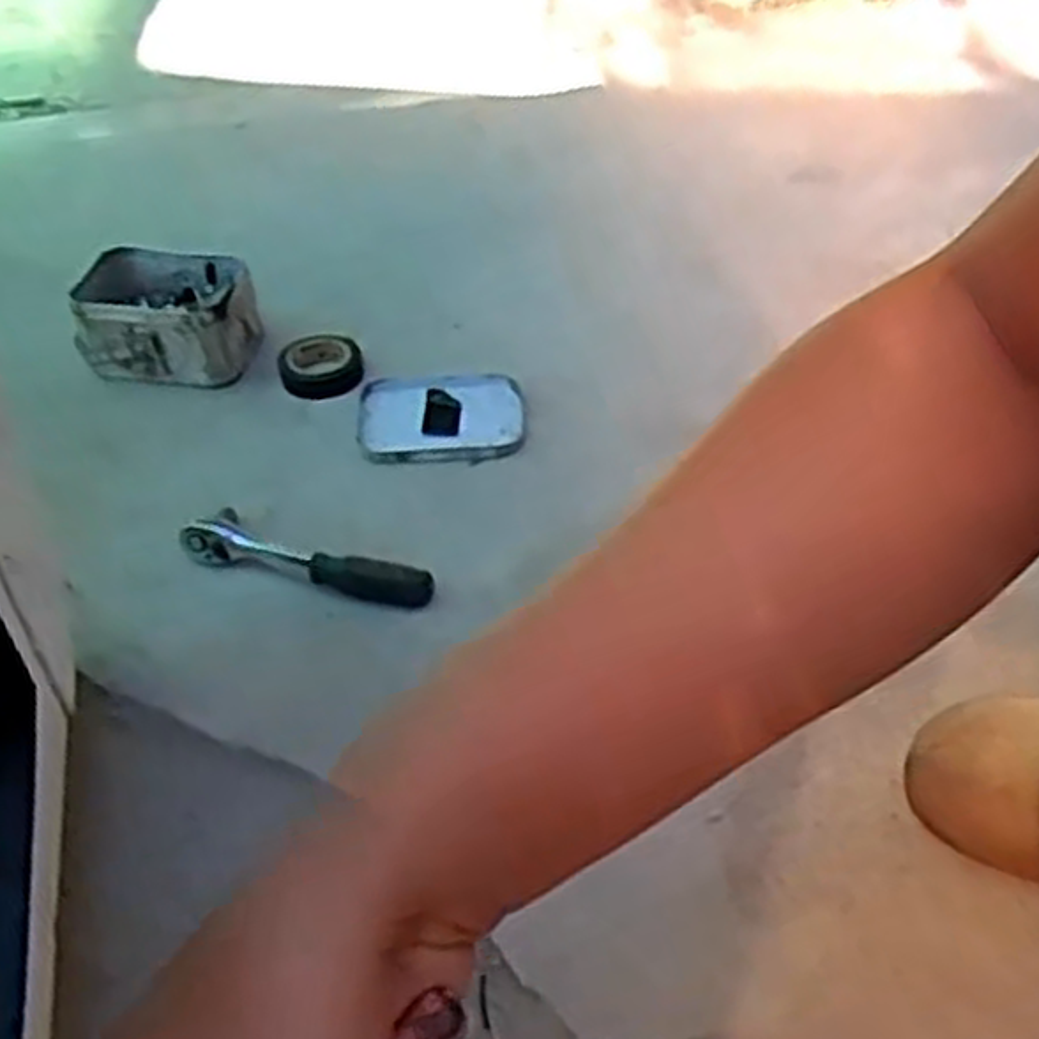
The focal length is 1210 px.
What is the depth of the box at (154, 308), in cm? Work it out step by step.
Edges: (73, 317), (261, 317)
Real size ≈ 12.9 cm
Apparent size = 261 − 73 = 188 px
Depth = focal length × real size / apparent size = 1210 × 12.9 / 188 = 83.0 cm
